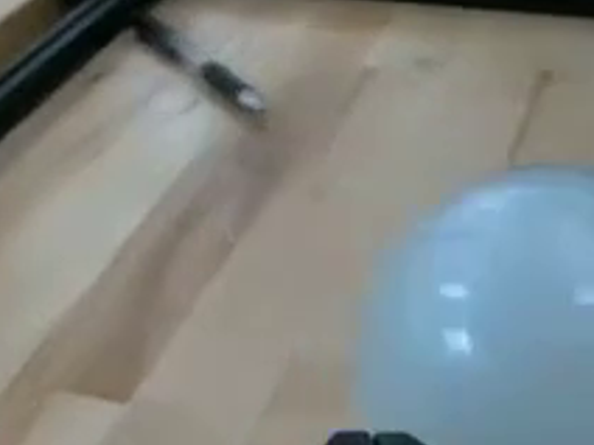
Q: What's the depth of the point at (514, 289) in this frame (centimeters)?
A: Depth: 11.1 cm.
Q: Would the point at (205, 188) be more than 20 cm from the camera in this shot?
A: yes
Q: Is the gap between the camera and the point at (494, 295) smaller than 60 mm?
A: no
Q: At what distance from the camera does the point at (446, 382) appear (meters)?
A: Maybe 0.109 m.
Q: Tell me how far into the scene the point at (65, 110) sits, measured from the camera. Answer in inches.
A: That's 18.6 in.
